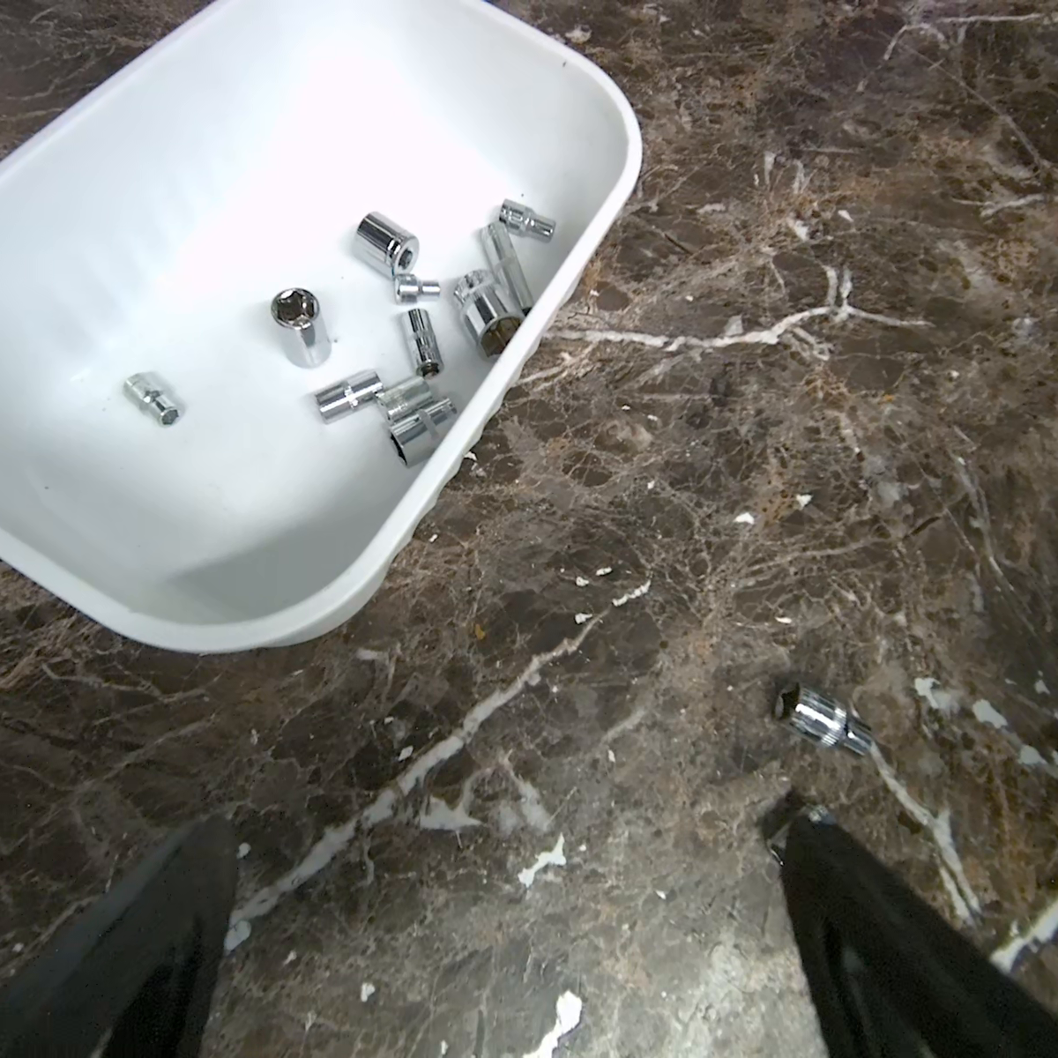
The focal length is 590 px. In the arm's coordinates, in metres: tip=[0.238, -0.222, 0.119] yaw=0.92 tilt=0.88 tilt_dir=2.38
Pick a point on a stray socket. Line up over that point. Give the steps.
Stray socket: pixel (822, 723)
Spot straight below the gripper: (475, 816)
Gap right in the image ≈ 0.119 m
Gap up in the image ≈ 0.027 m
Image right, in the arm's axes = (cos(yaw), sin(yaw)) = (cos(0.92), sin(0.92)) = (0.606, 0.796)
Image up, in the arm's axes = (-sin(yaw), cos(yaw)) = (-0.796, 0.606)
Move = gap right * image right + gap up * image up = 0.119 * (0.606, 0.796) + 0.027 * (-0.796, 0.606) = (0.051, 0.111) m
New position = tip + move = (0.238, -0.222) + (0.051, 0.111) = (0.289, -0.111) m
Length of the move = sqrt(0.051^2 + 0.111^2) = 0.122 m
Lined up before the move (within 0.02 m)? 0.122 >= 0.02, so no
